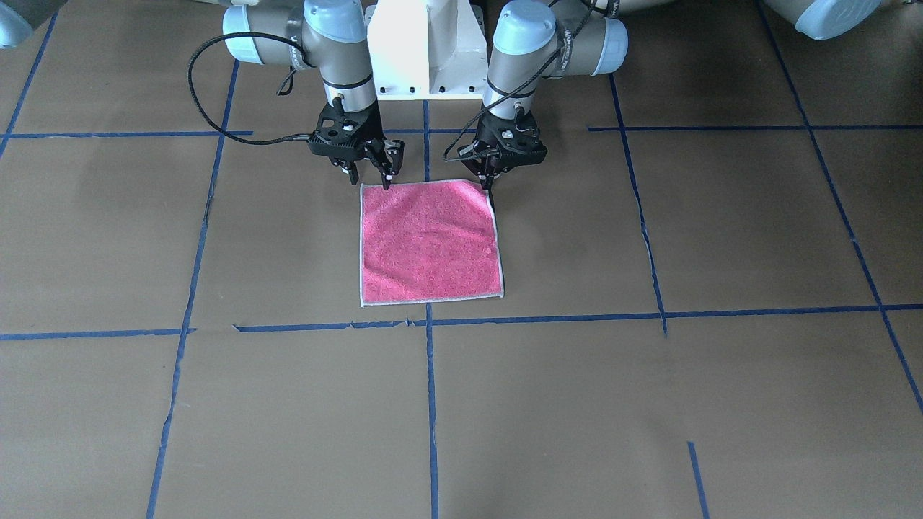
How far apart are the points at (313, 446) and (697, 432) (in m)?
0.595
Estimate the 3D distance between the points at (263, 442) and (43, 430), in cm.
32.8
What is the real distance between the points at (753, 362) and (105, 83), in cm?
133.3
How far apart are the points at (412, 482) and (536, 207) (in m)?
0.517
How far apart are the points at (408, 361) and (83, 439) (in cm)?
49.1
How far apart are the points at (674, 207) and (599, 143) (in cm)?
19.6
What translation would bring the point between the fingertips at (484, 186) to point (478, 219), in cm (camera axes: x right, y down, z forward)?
-1.2, 6.3, -1.2
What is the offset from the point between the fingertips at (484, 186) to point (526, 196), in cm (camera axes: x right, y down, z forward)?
8.0, 1.6, 1.9
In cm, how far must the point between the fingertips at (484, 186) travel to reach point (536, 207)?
10.4
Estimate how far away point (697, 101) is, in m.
1.062
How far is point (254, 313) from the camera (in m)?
0.828
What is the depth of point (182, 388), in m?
0.777
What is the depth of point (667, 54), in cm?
111.6
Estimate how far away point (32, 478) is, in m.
0.717
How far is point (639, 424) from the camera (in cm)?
78.0
